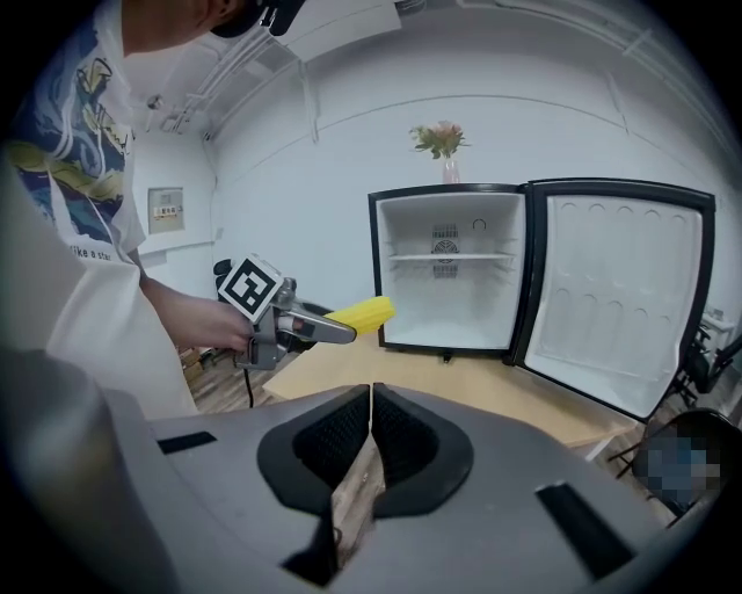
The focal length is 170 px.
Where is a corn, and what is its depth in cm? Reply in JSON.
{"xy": [361, 311], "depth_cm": 26.2}
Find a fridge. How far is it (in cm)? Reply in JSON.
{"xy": [446, 269], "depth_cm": 61.1}
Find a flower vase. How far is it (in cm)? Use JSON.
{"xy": [442, 144], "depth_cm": 44.1}
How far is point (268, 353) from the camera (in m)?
0.22
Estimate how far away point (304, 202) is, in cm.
128.2
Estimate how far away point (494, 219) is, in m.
0.48
